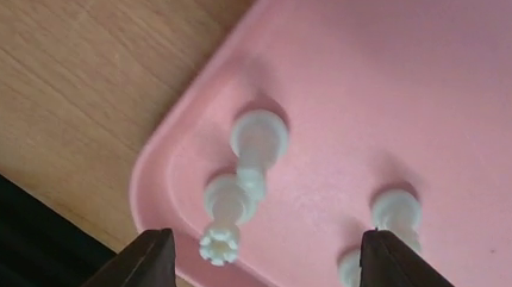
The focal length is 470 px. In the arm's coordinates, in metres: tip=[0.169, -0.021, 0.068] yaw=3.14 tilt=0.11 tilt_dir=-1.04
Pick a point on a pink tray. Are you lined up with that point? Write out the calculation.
Pink tray: at (451, 37)
Spot straight below the gripper: (279, 144)
Error right in the image ≈ 0.049 m
Error up in the image ≈ 0.035 m
Image right, in the arm's axes = (cos(yaw), sin(yaw)) = (cos(3.14), sin(3.14)) = (-1.000, 0.002)
Image up, in the arm's axes = (-sin(yaw), cos(yaw)) = (-0.002, -1.000)
Move = error right × image right + error up × image up = 0.049 × (-1.000, 0.002) + 0.035 × (-0.002, -1.000) = (-0.049, -0.035) m
New position = tip + move = (0.169, -0.021) + (-0.049, -0.035) = (0.120, -0.056) m
Length of the move = √((-0.049)² + (-0.035)²) = 0.060 m
Lined up (within 0.02 m)? 0.060 ≥ 0.02, so no
